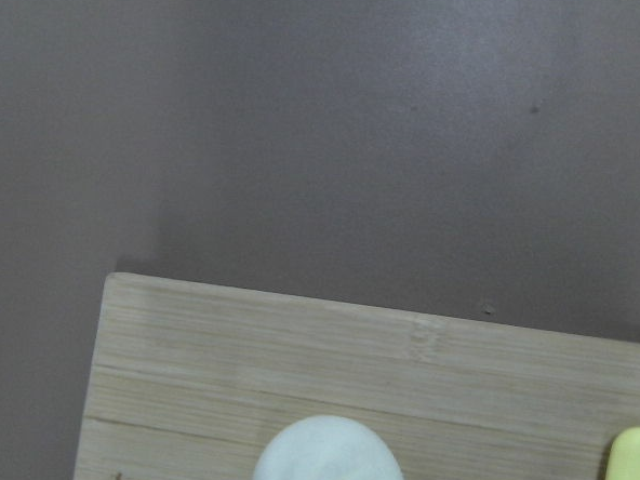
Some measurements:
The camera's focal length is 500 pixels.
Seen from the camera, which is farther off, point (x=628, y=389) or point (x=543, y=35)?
point (x=543, y=35)
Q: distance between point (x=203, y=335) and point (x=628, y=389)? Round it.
18cm
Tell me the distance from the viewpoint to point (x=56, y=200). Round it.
25cm
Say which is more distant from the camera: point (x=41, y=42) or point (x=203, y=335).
point (x=41, y=42)
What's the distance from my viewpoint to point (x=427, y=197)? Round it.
23cm
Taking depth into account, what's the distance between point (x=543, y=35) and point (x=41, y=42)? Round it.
25cm
